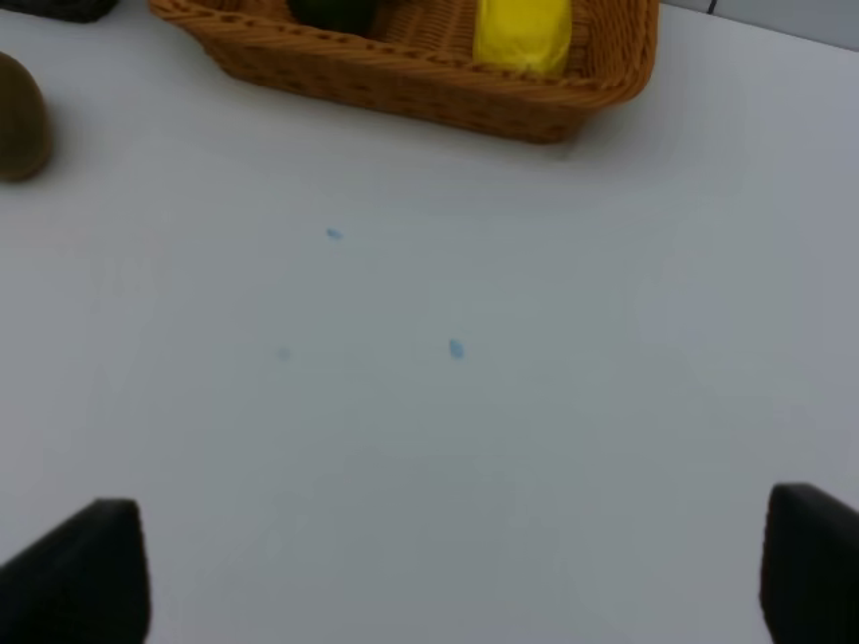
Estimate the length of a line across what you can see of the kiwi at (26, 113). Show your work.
True span ~ 6.1 cm
Edges: (26, 70), (26, 180)
Span in pixels = 180 - 70 = 110 px
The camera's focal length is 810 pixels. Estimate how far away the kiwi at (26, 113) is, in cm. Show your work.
Distance = focal length * true span / span in pixels = 810 * 6.1 / 110 = 44.9 cm
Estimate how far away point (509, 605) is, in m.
0.356
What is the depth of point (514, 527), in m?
0.376
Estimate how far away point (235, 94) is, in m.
0.522
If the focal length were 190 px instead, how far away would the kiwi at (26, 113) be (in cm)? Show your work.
Distance = focal length * true span / span in pixels = 190 * 6.1 / 110 = 10.5 cm
